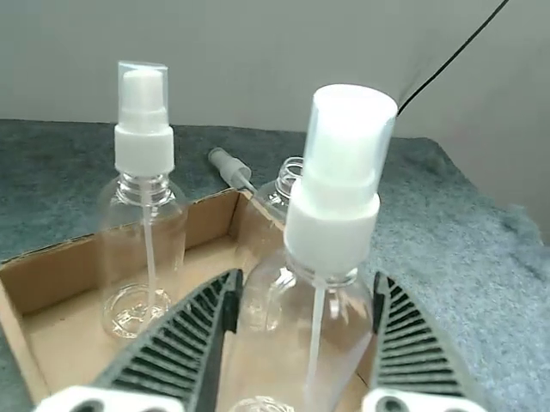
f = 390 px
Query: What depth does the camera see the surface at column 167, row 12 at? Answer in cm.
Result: Estimated at 32.6cm.
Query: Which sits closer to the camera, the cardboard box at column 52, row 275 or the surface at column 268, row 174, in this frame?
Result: It's the cardboard box at column 52, row 275.
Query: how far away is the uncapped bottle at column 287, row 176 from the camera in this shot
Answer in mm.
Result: It's roughly 185mm from the lens.
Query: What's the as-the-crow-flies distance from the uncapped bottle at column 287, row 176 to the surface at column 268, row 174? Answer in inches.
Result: The distance is about 7.4in.
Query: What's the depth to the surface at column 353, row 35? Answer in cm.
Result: The surface at column 353, row 35 sits about 39.5cm away.
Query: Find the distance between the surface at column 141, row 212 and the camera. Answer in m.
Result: Roughly 0.169m from the viewpoint.
